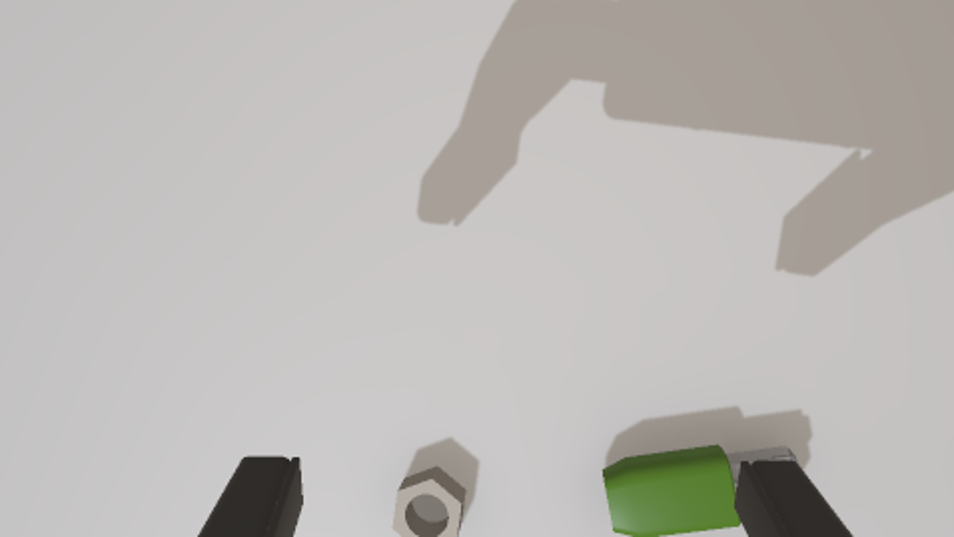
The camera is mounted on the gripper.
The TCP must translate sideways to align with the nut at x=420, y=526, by 0.8 inches left.
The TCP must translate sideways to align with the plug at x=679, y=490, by 1.5 inches right.
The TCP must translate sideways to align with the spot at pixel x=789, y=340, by 2.7 inches right.
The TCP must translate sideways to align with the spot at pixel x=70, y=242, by 4.6 inches left.
